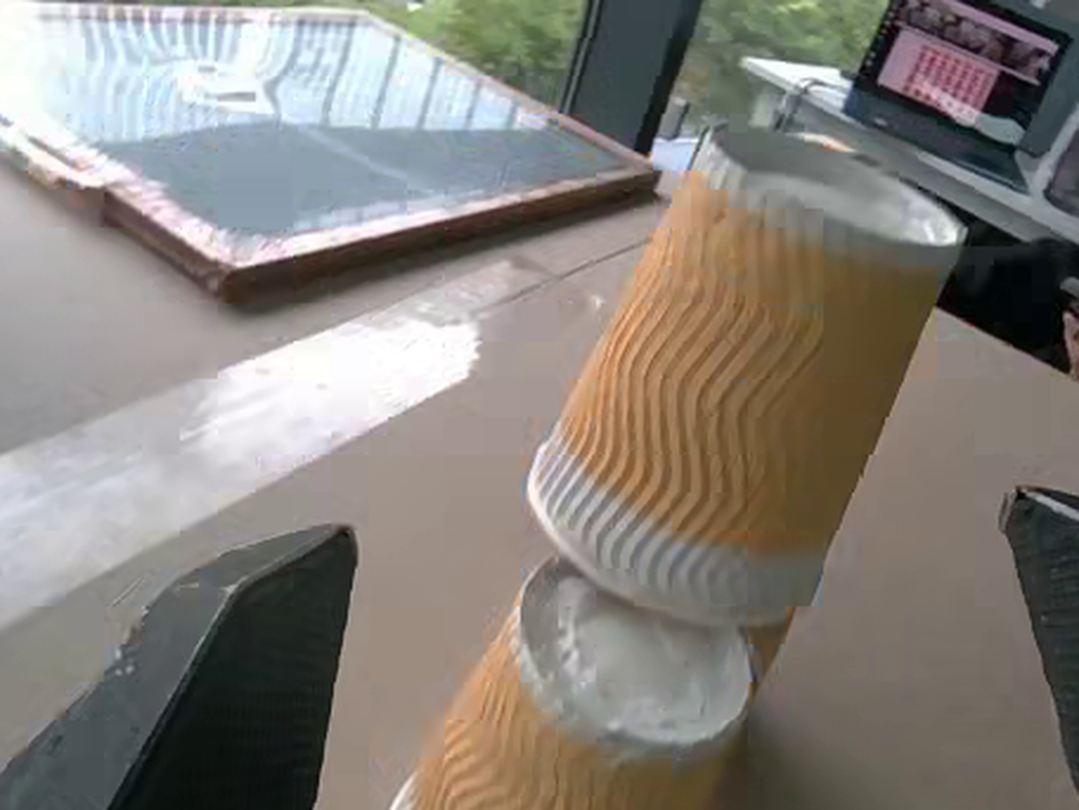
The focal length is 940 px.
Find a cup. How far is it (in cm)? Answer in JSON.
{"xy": [694, 479], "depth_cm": 17.3}
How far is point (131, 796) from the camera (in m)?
0.059
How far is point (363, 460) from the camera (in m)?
0.355
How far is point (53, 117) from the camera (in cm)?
47.2
